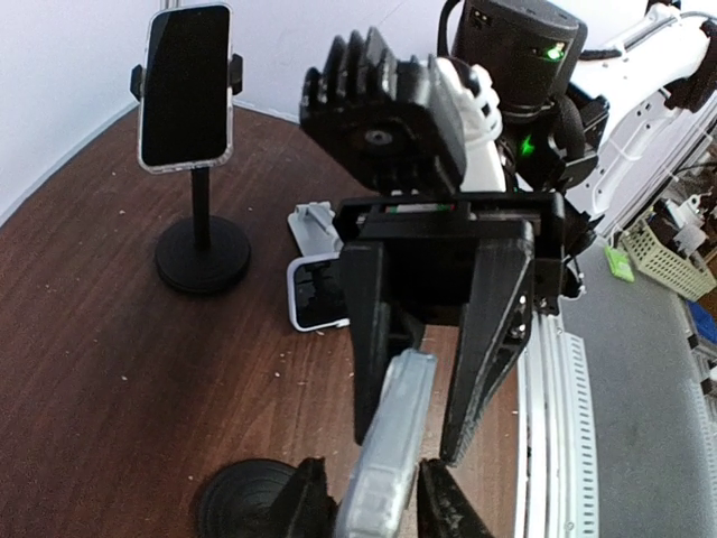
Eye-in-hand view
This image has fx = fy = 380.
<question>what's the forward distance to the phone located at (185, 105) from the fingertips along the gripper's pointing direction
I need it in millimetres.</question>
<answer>Approximately 214 millimetres.</answer>
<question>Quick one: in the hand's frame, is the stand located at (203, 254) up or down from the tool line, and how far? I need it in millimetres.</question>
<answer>You'd move 48 millimetres down.</answer>
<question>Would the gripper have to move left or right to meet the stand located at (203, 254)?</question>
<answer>The stand located at (203, 254)? left.</answer>
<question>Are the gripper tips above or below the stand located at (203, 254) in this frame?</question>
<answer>In the frame, the gripper tips are below the stand located at (203, 254).</answer>
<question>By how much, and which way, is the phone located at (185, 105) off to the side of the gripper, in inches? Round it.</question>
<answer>From here, 6 inches left.</answer>
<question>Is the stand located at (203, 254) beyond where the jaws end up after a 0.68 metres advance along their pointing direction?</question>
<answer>No.</answer>
